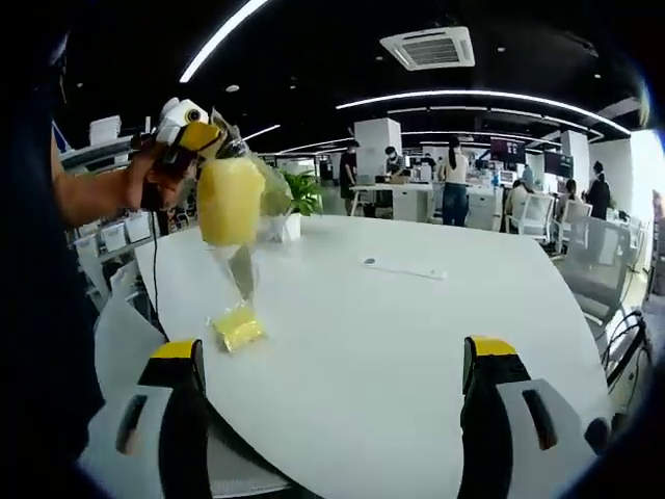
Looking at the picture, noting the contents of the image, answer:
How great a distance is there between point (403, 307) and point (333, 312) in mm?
158

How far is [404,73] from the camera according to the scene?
252.0cm

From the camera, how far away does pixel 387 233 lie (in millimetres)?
1018

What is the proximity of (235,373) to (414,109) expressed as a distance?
221.56 inches

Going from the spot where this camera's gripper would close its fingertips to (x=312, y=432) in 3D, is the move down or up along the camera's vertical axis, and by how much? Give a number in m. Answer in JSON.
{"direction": "down", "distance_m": 0.181}

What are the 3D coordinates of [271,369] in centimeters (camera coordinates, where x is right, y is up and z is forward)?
(-10.3, -20.5, 31.0)

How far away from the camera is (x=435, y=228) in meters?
1.041

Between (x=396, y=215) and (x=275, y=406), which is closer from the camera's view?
(x=275, y=406)

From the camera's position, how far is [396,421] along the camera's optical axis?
0.205m

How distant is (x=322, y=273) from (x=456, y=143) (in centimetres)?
270.8

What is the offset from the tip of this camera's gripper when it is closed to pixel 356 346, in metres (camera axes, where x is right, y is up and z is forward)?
(0.029, -0.124, 0.230)

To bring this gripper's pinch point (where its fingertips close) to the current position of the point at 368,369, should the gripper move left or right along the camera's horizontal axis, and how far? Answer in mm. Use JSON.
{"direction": "right", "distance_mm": 42}

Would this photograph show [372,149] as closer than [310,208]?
No

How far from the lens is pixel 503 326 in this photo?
32.6 centimetres

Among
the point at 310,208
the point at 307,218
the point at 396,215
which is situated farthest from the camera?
the point at 396,215

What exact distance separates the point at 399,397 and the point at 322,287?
36.8 cm

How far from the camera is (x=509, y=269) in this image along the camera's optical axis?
0.541 metres

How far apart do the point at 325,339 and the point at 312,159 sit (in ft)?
19.640

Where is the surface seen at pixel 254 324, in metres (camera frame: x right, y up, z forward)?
(-0.156, -0.155, 0.386)

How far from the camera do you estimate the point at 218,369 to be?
29.8 cm

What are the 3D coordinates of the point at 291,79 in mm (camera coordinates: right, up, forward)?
(-689, 2670, 2735)

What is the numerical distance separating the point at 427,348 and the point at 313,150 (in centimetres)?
623.0

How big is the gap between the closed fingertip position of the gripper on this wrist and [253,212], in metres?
0.112

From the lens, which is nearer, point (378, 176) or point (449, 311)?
point (449, 311)

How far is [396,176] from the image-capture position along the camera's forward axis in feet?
12.703

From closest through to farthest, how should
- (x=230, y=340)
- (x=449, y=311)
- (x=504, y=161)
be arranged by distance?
(x=230, y=340), (x=449, y=311), (x=504, y=161)

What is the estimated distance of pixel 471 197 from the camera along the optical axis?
2.575m
